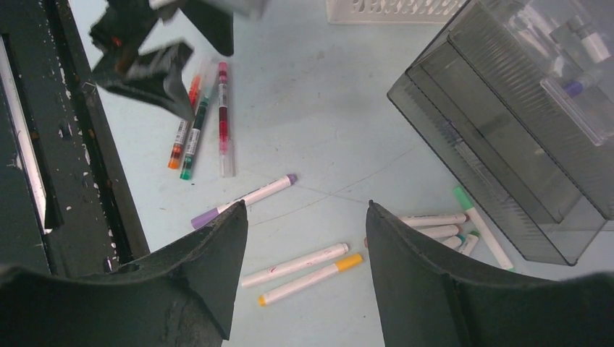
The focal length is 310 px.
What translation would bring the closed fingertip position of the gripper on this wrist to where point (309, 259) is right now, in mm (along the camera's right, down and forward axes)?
(1, 79, 197)

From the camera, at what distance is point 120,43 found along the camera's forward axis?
0.214 meters

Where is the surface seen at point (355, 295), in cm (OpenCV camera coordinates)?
(5.2, 13.8, 35.2)

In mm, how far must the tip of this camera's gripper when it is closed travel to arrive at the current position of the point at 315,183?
222

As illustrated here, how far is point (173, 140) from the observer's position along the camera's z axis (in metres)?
0.356

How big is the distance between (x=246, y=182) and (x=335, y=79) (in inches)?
6.89

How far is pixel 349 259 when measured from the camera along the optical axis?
352 millimetres

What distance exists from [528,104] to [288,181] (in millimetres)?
247

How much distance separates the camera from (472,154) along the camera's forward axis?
0.294 m

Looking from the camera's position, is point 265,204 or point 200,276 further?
point 265,204

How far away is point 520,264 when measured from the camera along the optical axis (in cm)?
39.1

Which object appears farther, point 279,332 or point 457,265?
point 279,332

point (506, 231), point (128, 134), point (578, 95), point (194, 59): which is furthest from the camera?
point (194, 59)

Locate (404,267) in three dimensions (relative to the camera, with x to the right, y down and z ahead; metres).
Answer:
(0.028, 0.028, 0.091)

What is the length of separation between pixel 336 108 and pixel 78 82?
0.989 feet

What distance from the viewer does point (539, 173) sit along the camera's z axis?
32.8 cm

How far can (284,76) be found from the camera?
15.44 inches

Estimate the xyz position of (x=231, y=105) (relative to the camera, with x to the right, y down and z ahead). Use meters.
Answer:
(-0.094, -0.081, 0.374)

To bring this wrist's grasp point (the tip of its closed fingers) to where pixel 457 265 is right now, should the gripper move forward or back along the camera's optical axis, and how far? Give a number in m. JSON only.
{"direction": "back", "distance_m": 0.074}

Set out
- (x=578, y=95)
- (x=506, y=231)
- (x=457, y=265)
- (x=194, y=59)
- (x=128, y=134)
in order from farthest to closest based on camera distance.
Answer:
(x=194, y=59) > (x=128, y=134) > (x=506, y=231) > (x=578, y=95) > (x=457, y=265)

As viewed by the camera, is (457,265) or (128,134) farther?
(128,134)

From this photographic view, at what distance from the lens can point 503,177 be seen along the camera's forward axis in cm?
36.3

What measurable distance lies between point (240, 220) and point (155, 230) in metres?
0.246

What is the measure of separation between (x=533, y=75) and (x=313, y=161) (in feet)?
0.751

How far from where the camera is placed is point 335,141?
386 mm

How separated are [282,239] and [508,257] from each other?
286 mm

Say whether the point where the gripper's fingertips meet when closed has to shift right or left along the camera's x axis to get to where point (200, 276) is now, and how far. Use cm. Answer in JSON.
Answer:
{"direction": "left", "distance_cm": 2.8}
